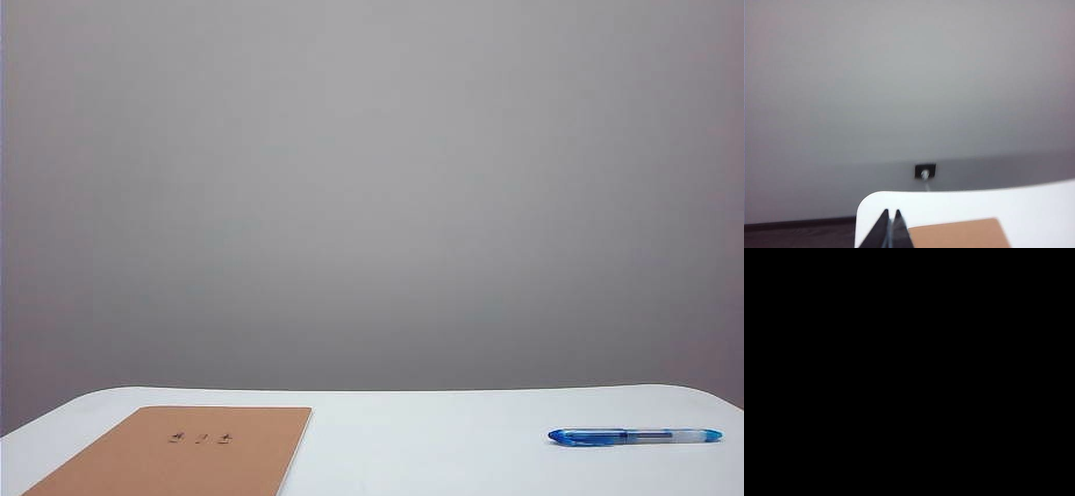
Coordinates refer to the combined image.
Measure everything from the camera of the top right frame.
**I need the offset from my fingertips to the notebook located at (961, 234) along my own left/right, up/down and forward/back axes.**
right: 97 mm, then down: 319 mm, then forward: 227 mm

